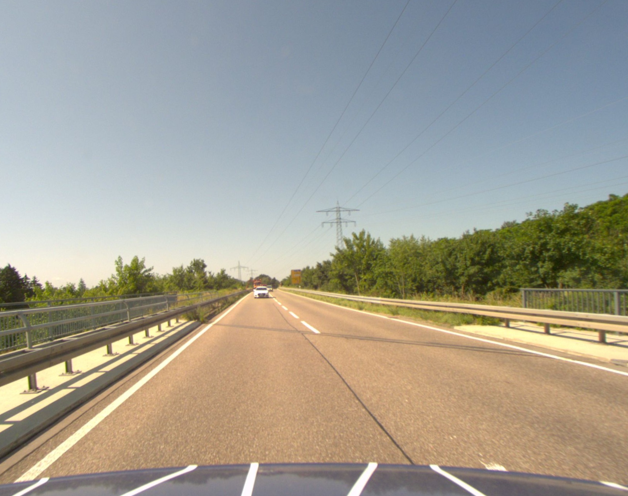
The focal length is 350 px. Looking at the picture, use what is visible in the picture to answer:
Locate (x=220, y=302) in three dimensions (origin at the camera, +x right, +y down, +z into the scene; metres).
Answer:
(-7.22, 4.05, 25.35)

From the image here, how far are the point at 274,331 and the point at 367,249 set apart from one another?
1217 inches

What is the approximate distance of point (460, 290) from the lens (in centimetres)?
3502

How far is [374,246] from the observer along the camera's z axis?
1707 inches

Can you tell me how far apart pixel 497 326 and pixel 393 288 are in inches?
892

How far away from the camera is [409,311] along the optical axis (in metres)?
16.2

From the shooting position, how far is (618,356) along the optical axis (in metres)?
7.83

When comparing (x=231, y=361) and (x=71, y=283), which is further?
(x=71, y=283)

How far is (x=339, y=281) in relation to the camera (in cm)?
5405

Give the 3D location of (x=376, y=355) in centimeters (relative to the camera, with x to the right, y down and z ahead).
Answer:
(142, 258, 846)

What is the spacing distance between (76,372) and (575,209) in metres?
20.4

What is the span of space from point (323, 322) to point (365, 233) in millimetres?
29001

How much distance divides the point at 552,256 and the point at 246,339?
48.7ft

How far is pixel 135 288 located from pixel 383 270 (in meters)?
22.7

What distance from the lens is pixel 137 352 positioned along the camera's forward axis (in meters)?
7.84

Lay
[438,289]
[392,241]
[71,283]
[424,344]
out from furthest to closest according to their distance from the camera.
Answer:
1. [392,241]
2. [438,289]
3. [71,283]
4. [424,344]

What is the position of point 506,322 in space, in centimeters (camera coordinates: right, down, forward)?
(502, 204, 1024)

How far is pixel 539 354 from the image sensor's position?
833cm

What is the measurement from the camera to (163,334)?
10.8m

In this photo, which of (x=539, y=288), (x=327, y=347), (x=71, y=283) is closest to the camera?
(x=327, y=347)

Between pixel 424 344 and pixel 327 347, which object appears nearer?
pixel 327 347

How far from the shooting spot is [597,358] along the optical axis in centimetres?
774

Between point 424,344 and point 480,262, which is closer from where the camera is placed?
point 424,344
